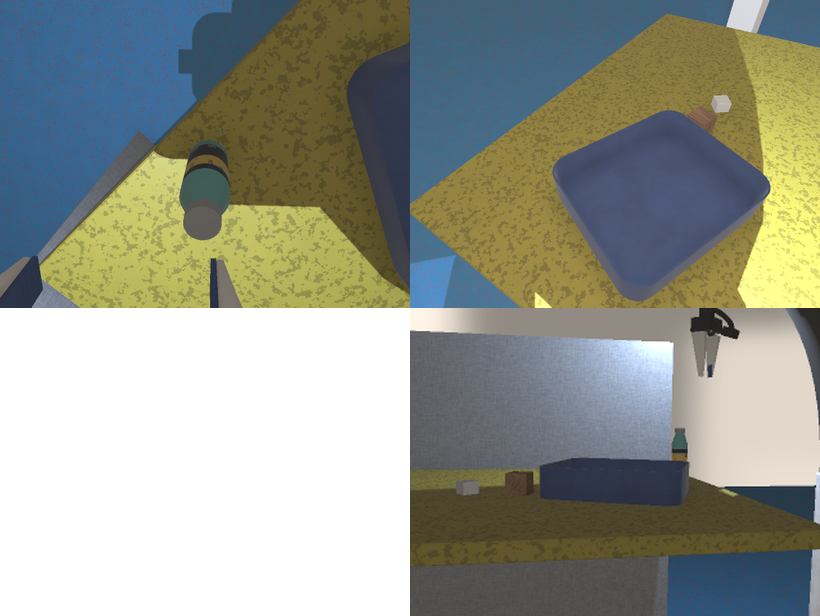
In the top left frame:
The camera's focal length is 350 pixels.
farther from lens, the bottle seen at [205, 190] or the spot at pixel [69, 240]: spot at pixel [69, 240]
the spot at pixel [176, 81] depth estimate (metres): 1.068
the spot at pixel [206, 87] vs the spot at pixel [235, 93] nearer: spot at pixel [235, 93]
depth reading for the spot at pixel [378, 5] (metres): 0.347
